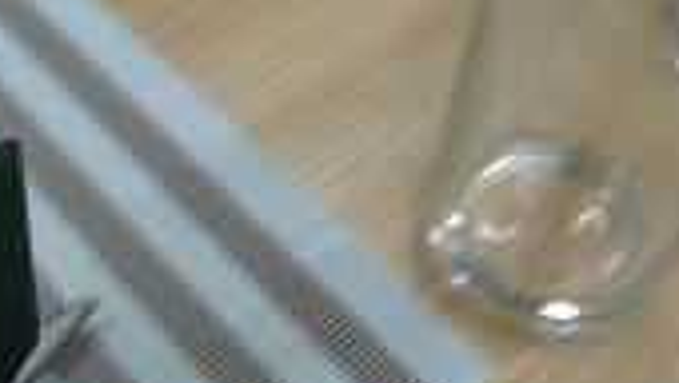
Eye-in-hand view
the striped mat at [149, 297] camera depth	193 mm
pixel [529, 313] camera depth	189 mm
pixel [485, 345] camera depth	196 mm
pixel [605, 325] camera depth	193 mm
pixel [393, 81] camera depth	241 mm
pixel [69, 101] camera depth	224 mm
